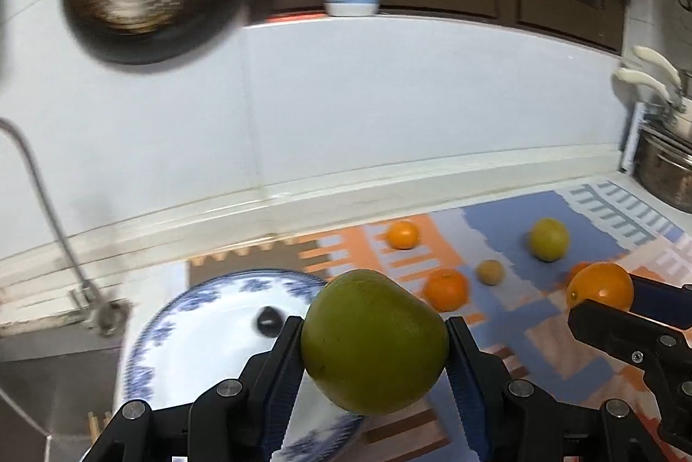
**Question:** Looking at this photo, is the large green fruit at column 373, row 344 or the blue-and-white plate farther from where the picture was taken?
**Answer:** The blue-and-white plate

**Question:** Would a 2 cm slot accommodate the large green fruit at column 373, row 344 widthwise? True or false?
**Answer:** False

